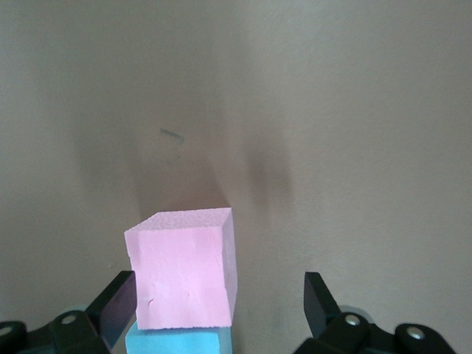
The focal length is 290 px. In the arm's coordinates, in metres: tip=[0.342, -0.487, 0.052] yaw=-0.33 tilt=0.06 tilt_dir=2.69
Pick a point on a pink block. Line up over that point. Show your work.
Pink block: pixel (185, 269)
Spot straight below the gripper: (221, 285)
Gap right in the picture ≈ -0.020 m
Gap up in the picture ≈ 0.010 m
Picture right, in the arm's axes = (cos(yaw), sin(yaw)) = (cos(-0.33), sin(-0.33)) = (0.946, -0.324)
Picture up, in the arm's axes = (-sin(yaw), cos(yaw)) = (0.324, 0.946)
Move = gap right * picture right + gap up * picture up = -0.020 * (0.946, -0.324) + 0.010 * (0.324, 0.946) = (-0.016, 0.016) m
New position = tip + move = (0.342, -0.487) + (-0.016, 0.016) = (0.326, -0.471) m
Length of the move = sqrt((-0.016)^2 + 0.016^2) = 0.023 m
Lined up already (within 0.02 m)? 0.023 >= 0.02, so no
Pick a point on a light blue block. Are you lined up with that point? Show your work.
Light blue block: pixel (173, 343)
Spot straight below the gripper: (221, 285)
Gap right in the picture ≈ -0.030 m
Gap up in the picture ≈ -0.038 m
Picture right, in the arm's axes = (cos(yaw), sin(yaw)) = (cos(-0.33), sin(-0.33)) = (0.946, -0.324)
Picture up, in the arm's axes = (-sin(yaw), cos(yaw)) = (0.324, 0.946)
Move = gap right * picture right + gap up * picture up = -0.030 * (0.946, -0.324) + (-0.038) * (0.324, 0.946) = (-0.041, -0.026) m
New position = tip + move = (0.342, -0.487) + (-0.041, -0.026) = (0.301, -0.513) m
Length of the move = sqrt((-0.041)^2 + (-0.026)^2) = 0.049 m
Lined up (within 0.02 m)? 0.049 >= 0.02, so no
